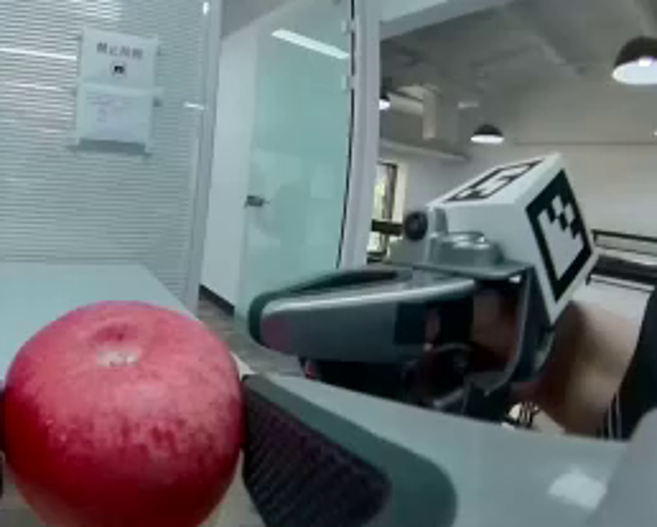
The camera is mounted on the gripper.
Which one is more in the foreground, the point at (240, 411) or the apple at (120, 416)?
apple at (120, 416)
Which one is more in the foreground, the point at (52, 133) or the point at (273, 276)?
point at (52, 133)
Which one is more in the foreground, the point at (39, 197) or the point at (131, 146)?
point at (39, 197)
Which one is more in the foreground, the point at (171, 301) or the point at (413, 146)?
point at (171, 301)
Measure the straight-line distance from the point at (39, 197) to the apple at (120, 416). Answer in metres. Leave out the unit.
1.483
